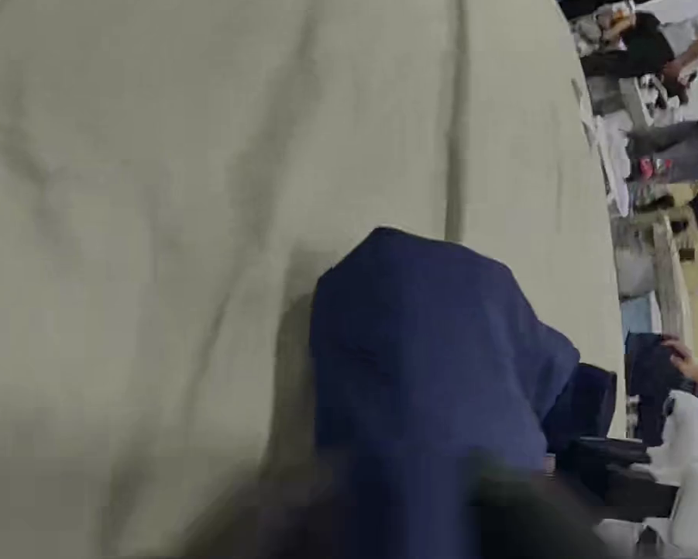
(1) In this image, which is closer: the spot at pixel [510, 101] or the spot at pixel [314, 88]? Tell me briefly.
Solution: The spot at pixel [314, 88] is closer to the camera.
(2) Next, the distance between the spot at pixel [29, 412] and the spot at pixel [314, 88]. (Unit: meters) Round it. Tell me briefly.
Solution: It comes to 0.19 meters.
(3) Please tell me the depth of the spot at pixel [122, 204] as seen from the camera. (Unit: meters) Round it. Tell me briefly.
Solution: The depth is 0.14 meters.
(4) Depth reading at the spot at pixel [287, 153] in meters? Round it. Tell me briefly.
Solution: Around 0.19 meters.
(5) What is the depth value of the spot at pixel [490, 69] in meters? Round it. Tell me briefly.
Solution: Roughly 0.40 meters.
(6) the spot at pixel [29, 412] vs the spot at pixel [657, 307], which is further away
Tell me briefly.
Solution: That's the spot at pixel [657, 307].
